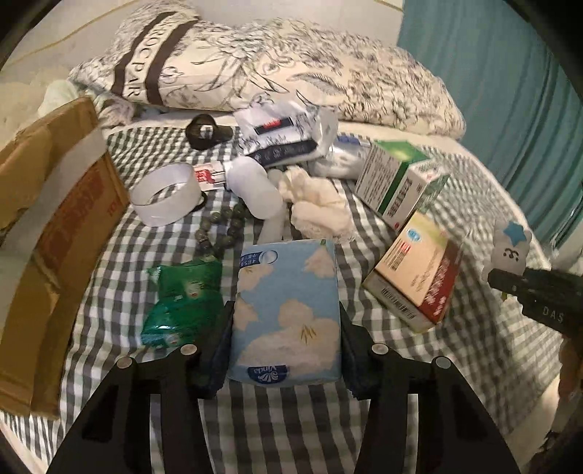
How much farther off is the blue tissue pack near (286, 310) than pixel (186, 376)? (Unit: mm) Tell me briefly.
Roughly 33 mm.
Give me the range from the camera to the crumpled cream cloth near (317, 204). (Unit: mm) Answer in a sentence.
The camera is 202 mm from the crumpled cream cloth near (317, 204).
Which of pixel (446, 403) and pixel (203, 237) is at the greater distance from the camera? Tell me briefly.
Probably pixel (203, 237).
how far away is pixel (257, 439) from the camera in this shot
(Unit: mm) Tell me briefly.
Roughly 104 mm from the viewpoint.
Could you estimate how far pixel (208, 409) is from the camera? (Unit: mm) Answer in a sentence.
The depth is 113 mm.
How far away does pixel (397, 348) sit from the point where this was shot? (Unit: mm) Answer in a sentence.
It's 157 mm away.
Let me check the distance from the blue tissue pack near (286, 310) to the crumpled cream cloth near (317, 204). (Unit: mm) Tell me briefly.
Just about 131 mm.
Is the camera more than 300 mm away from pixel (128, 340)? Write 1 for yes and 0 for no.
0
